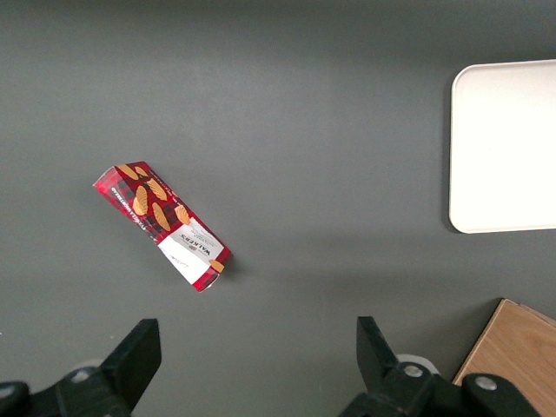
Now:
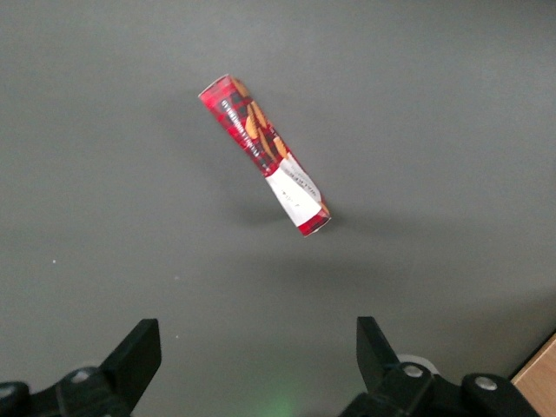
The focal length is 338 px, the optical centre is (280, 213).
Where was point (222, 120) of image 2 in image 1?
[114, 202]
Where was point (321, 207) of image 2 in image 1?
[209, 265]
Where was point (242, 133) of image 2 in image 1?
[130, 212]
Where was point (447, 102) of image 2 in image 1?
[323, 160]
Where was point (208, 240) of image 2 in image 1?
[134, 300]
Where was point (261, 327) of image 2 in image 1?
[193, 376]
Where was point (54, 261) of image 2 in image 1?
[0, 333]
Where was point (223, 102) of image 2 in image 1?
[112, 189]
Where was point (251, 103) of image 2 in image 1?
[146, 183]
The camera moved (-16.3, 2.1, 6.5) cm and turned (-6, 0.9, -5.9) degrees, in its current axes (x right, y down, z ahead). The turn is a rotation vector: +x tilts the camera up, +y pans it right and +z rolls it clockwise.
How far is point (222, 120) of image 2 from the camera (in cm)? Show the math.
Match in image 1: (114, 202)
Lens distortion: small
Without the rotation = (114, 202) rotated by (6, -0.9, 5.9) degrees = (109, 148)
Parallax in x = 109 − 222 = -113 px
Pixels from centre = 109 − 280 = -171 px
Depth = (focal length × move right − pixels from centre × move ahead) ÷ parallax = (338 × (-16.3) − (-171) × 6.5) ÷ (-113) = (-5509.4 − (-1111.5)) ÷ (-113) = -4397.9 ÷ (-113) = 38.9 cm
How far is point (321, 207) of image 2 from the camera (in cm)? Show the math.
Match in image 1: (209, 265)
Lens distortion: small
Without the rotation = (209, 265) rotated by (6, -0.9, 5.9) degrees = (201, 222)
Parallax in x = 201 − 321 = -120 px
Pixels from centre = 201 − 280 = -79 px
Depth = (focal length × move right − pixels from centre × move ahead) ÷ parallax = (338 × (-16.3) − (-79) × 6.5) ÷ (-120) = (-5509.4 − (-513.5)) ÷ (-120) = -4995.9 ÷ (-120) = 41.6 cm
